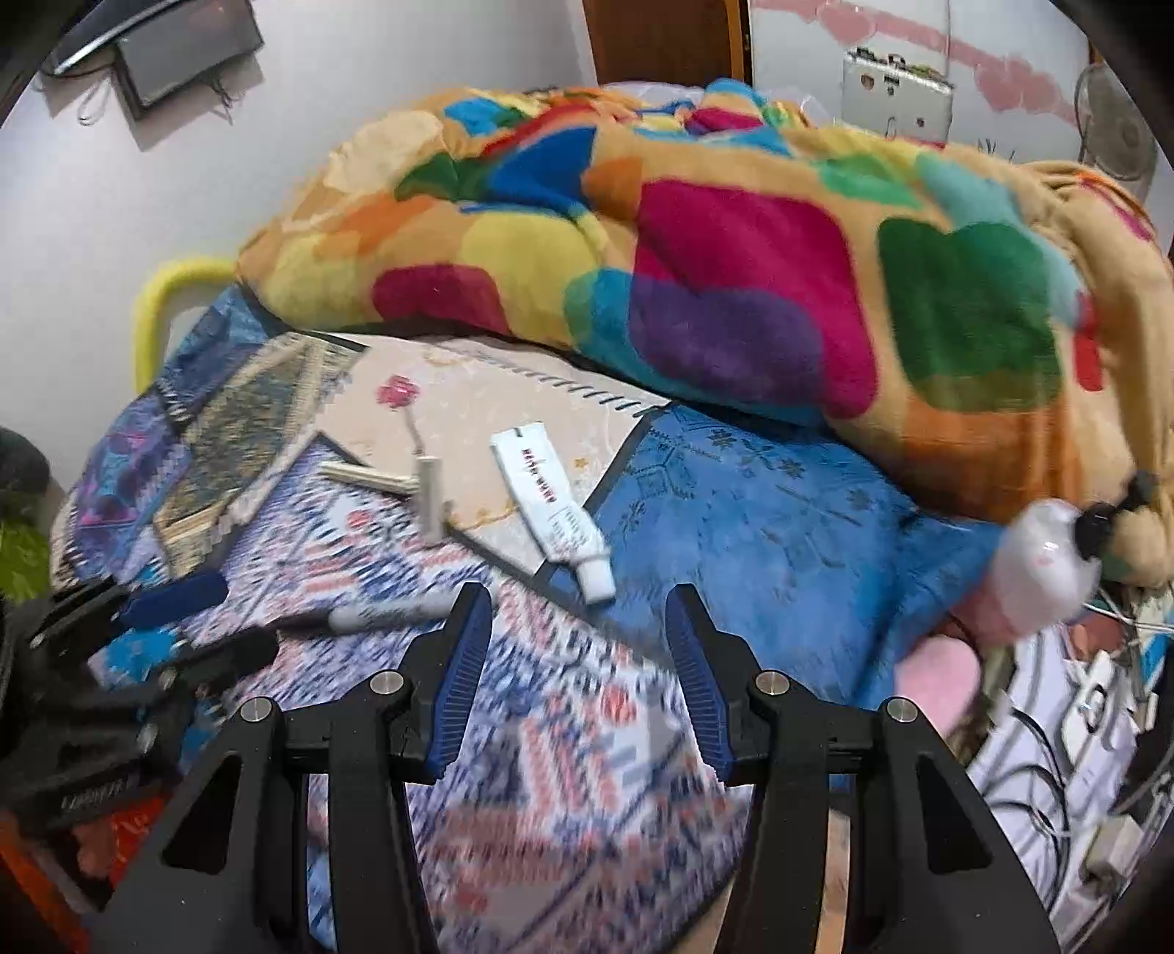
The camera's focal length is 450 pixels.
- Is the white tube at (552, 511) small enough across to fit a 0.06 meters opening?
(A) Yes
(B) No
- A
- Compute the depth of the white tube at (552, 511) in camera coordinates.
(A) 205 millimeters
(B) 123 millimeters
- A
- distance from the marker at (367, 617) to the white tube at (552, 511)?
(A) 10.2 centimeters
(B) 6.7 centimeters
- A
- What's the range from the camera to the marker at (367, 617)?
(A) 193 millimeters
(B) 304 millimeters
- A
